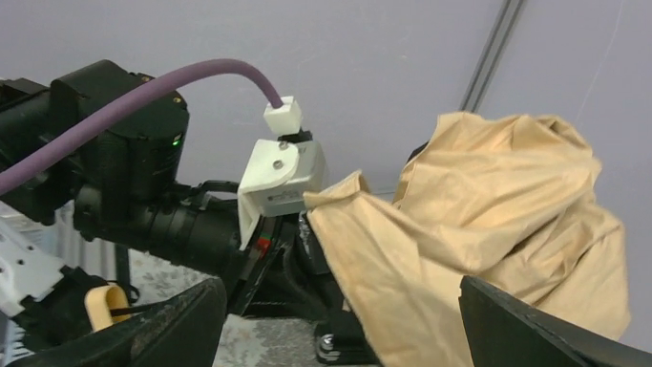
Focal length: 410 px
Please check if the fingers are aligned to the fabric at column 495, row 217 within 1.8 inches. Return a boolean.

False

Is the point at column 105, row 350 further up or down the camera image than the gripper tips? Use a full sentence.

The point at column 105, row 350 is further down in the camera image.

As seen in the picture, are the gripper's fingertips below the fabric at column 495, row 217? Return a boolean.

True.

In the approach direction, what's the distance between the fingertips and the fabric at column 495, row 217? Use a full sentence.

Measured along the approach axis, the fingertips are short of the fabric at column 495, row 217 by 7.8 centimeters.

